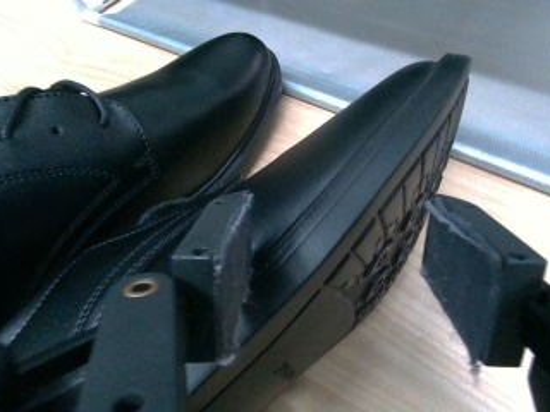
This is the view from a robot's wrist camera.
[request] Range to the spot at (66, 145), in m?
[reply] 0.160 m
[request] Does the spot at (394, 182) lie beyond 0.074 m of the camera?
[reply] Yes
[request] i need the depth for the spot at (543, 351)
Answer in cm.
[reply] 6.1 cm
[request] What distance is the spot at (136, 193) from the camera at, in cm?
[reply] 18.2 cm
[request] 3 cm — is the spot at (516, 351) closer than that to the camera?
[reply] No
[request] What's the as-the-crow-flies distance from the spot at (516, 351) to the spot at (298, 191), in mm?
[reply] 67 mm
